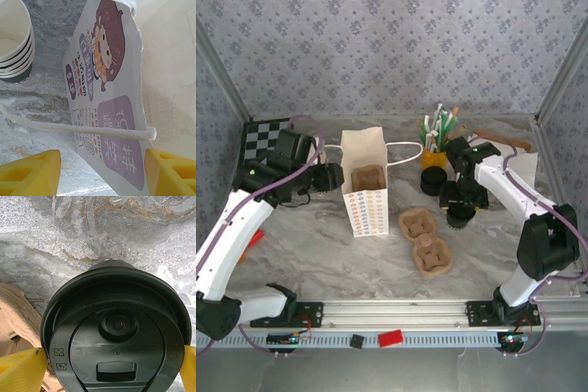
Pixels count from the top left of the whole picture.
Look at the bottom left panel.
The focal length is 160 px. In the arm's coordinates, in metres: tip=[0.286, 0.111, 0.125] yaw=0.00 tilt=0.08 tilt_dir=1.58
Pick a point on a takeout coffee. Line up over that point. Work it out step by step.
Takeout coffee: at (117, 331)
Spot straight below the gripper: (111, 354)
Error right in the picture ≈ 0.003 m
Error up in the picture ≈ 0.022 m
Picture right, in the arm's axes = (cos(yaw), sin(yaw)) = (cos(0.00), sin(0.00)) = (1.000, 0.000)
Picture up, in the arm's axes = (-sin(yaw), cos(yaw)) = (0.000, 1.000)
Move = error right × picture right + error up × picture up = 0.003 × (1.000, 0.000) + 0.022 × (0.000, 1.000) = (0.003, 0.022) m
Goal = tip + move = (0.286, 0.111) + (0.003, 0.022) = (0.289, 0.133) m
Distance to move = √(0.003² + 0.022²) = 0.022 m
Lined up before moving (within 0.02 m)? 0.022 ≥ 0.02, so no
